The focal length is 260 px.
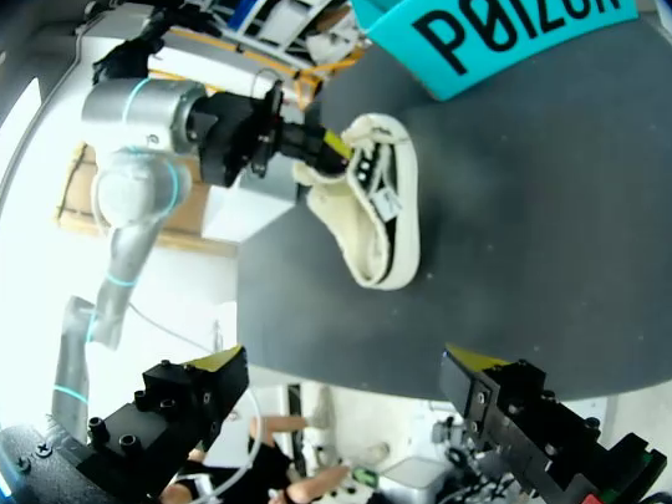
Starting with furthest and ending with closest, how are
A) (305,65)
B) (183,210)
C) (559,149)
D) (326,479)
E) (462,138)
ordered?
(305,65), (183,210), (326,479), (462,138), (559,149)

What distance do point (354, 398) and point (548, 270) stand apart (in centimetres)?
137.9

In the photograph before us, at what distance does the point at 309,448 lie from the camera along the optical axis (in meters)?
1.496

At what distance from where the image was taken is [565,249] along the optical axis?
6.82 inches

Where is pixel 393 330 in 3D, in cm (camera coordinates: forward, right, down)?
(32.0, 7.3, 9.9)

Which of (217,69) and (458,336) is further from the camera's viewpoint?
(217,69)

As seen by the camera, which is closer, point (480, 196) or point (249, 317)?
point (480, 196)

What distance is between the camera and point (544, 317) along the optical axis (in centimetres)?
18.1

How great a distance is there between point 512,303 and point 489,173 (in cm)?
14.1

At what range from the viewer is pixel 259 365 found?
0.631m

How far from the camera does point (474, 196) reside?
0.261m

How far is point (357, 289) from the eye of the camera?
387mm

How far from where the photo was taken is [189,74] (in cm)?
161.8

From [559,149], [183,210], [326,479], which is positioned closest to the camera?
[559,149]

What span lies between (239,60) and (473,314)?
2.478m

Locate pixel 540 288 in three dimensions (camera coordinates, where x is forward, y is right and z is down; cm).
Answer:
(18.9, 18.8, 3.2)

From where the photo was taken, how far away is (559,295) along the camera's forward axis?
172 millimetres

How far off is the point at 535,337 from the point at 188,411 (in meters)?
0.262

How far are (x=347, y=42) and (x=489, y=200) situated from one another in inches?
93.58

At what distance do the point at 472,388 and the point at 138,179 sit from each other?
0.370 m

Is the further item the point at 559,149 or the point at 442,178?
the point at 442,178

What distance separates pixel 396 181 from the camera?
12.29 inches

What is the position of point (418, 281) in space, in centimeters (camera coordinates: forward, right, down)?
(30.5, 9.9, 3.5)
